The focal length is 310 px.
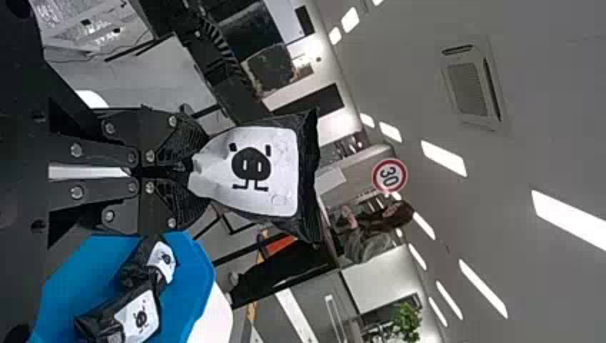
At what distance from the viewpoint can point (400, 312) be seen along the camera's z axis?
23.477 ft

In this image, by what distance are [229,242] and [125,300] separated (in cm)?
261.6

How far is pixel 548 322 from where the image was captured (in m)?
3.311

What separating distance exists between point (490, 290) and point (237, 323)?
3.652m

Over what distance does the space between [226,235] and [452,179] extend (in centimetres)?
299.2

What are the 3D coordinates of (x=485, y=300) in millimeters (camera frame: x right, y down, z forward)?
(2670, 1961, 4614)

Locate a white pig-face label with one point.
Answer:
[255,172]

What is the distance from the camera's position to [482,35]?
252.9cm

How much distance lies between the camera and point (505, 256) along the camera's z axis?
3.616 meters

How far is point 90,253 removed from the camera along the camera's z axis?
1.416 feet

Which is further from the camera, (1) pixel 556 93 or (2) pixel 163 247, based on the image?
(1) pixel 556 93

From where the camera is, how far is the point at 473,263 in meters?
4.518

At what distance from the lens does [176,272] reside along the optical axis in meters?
0.577

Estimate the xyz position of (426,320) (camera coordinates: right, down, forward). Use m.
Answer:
(2.774, 3.503, 7.158)

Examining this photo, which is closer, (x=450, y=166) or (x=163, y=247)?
(x=163, y=247)

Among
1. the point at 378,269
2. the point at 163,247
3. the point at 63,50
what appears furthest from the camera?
the point at 378,269

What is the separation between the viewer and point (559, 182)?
2380 millimetres

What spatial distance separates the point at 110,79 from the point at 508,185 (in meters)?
3.546
